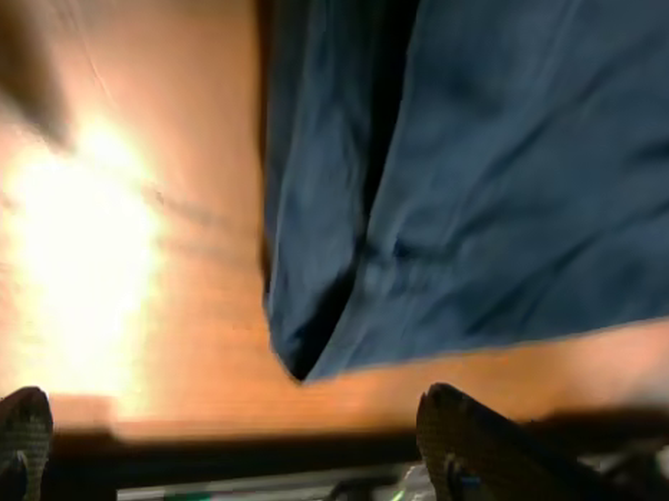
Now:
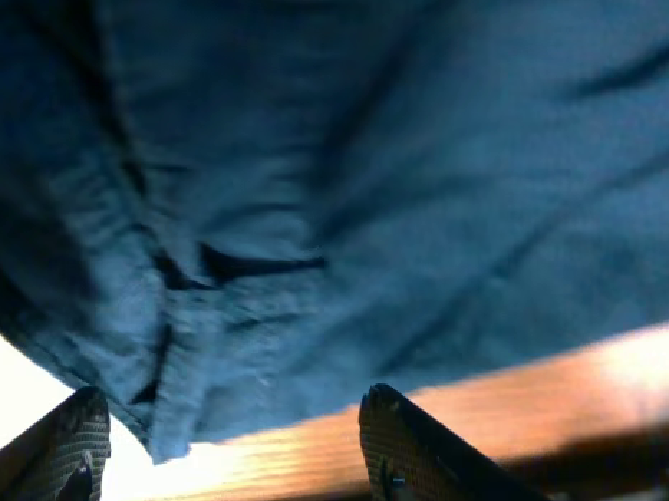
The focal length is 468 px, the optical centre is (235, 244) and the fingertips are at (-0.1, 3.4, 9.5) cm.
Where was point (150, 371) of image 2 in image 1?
[313, 313]
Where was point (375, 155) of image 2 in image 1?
[505, 186]
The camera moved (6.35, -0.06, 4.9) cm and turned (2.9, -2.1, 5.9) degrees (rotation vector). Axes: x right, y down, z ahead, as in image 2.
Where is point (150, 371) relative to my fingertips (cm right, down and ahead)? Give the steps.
Same point in image 1: (313, 313)
Lens distortion: small
Corrected for the turn = (313, 313) rotated by (-2.9, 2.1, -5.9) degrees = (339, 329)
Shift in x = 339 - 150 = 189 px
Pixels from centre = 339 - 235 = 104 px
Depth = (focal length * move right - pixels from centre * move ahead) / shift = (468 * 6.35 - 104 * 4.9) / 189 = (2971.8 - 509.6) / 189 = 2462.2 / 189 = 13.0 cm
Right of the camera = (x - centre x) * depth / focal length = (150 - 235) * 13.0 / 468 = -2.4 cm
Down from the camera = (y - centre y) * depth / focal length = (371 - 244) * 13.0 / 468 = 3.5 cm
Offset = (right, down, depth) - fingertips = (-2.4, 3.5, 13.0) - (-0.1, 3.4, 9.5) = (-2.3, 0.1, 3.5) cm
Between the fingers? no
